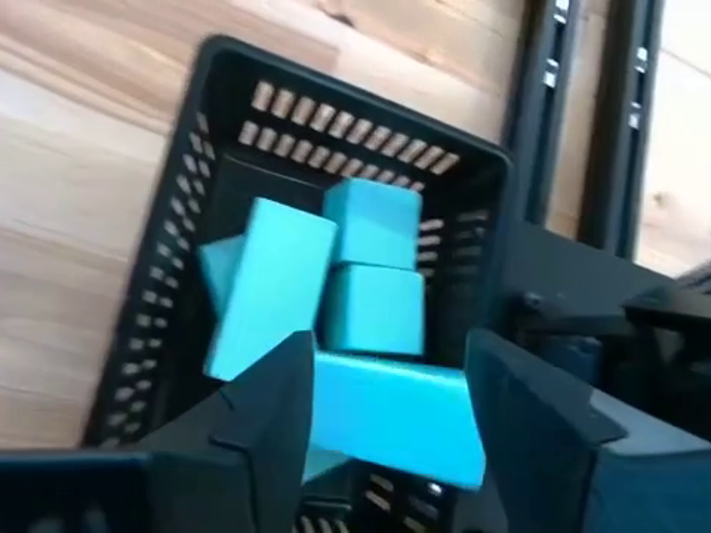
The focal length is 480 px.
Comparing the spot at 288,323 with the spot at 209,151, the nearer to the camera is the spot at 288,323.
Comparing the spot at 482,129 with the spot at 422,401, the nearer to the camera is the spot at 422,401.
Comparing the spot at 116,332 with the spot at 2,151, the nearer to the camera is the spot at 116,332.
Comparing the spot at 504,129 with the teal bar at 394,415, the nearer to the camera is the teal bar at 394,415.
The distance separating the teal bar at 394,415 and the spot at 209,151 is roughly 112 millimetres.
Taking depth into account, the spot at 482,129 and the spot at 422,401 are 153 millimetres apart.
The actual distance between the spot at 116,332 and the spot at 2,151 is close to 95 millimetres.
